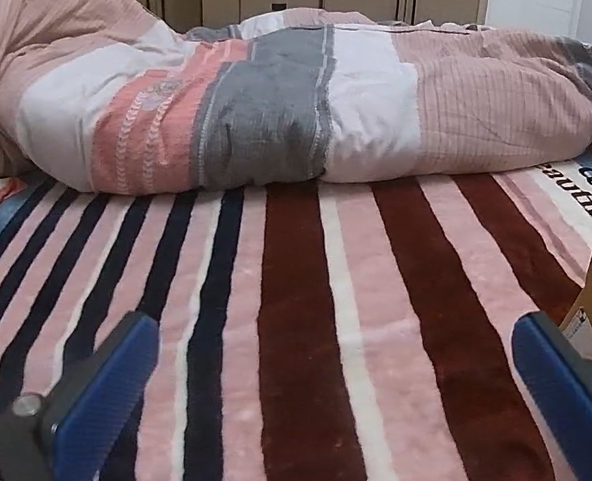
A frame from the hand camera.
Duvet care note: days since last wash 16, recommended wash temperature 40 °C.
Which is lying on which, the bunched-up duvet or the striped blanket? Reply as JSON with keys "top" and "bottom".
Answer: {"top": "bunched-up duvet", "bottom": "striped blanket"}
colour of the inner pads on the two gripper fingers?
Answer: blue
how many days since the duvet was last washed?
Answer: The duvet was last washed 16 days ago.
What's the distance from my viewpoint to the point at (586, 343), in cm? Just the number.
Answer: 26.9
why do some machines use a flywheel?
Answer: A flywheel stores rotational energy and smooths out changes in speed.
Identify whichever of the rolled duvet at (311, 106) and the bed at (311, 345) lies farther from the camera.
Answer: rolled duvet
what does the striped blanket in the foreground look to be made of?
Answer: soft plush fabric
